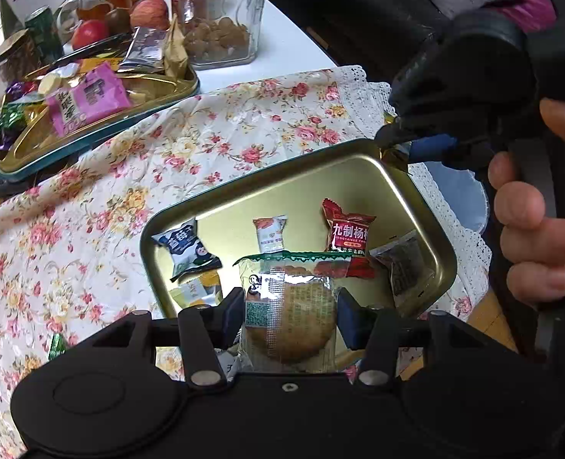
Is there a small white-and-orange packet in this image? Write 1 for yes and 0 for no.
1

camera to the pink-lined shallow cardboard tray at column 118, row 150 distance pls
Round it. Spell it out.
Not in the image

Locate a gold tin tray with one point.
column 327, row 169

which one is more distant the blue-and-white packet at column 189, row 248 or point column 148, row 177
Point column 148, row 177

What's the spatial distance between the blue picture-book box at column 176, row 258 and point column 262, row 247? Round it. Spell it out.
Not found

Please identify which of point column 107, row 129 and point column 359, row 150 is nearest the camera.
Point column 107, row 129

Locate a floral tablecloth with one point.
column 212, row 138

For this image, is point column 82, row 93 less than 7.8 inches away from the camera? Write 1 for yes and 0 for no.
0

